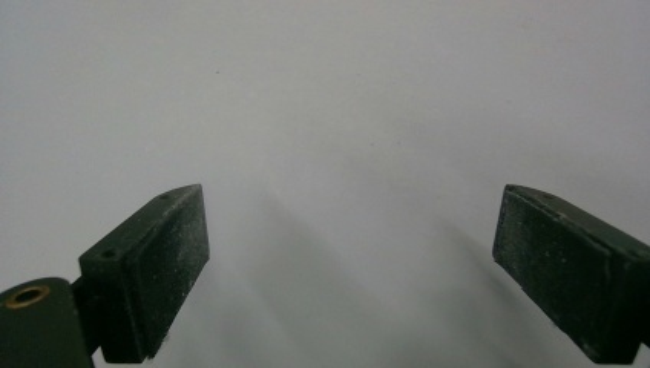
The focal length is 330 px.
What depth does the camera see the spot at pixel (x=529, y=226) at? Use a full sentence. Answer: Along the camera's viewing axis, the spot at pixel (x=529, y=226) is 3.1 in out.
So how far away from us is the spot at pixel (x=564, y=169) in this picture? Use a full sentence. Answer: As far as I can tell, the spot at pixel (x=564, y=169) is 4.7 in from the camera.
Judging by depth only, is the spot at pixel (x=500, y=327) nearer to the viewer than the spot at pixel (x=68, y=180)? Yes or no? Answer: Yes.
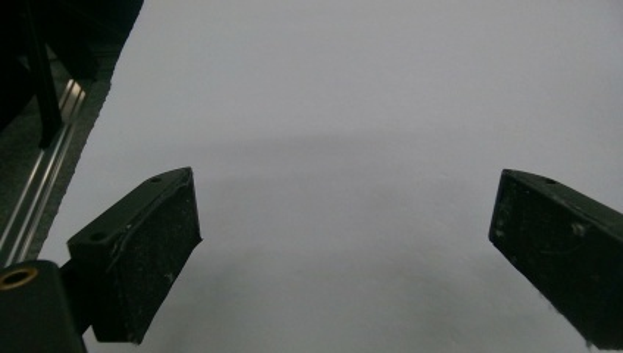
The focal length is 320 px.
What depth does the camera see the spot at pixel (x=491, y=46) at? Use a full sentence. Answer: Along the camera's viewing axis, the spot at pixel (x=491, y=46) is 8.1 in out.
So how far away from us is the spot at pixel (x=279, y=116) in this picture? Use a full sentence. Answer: As far as I can tell, the spot at pixel (x=279, y=116) is 6.9 in from the camera.
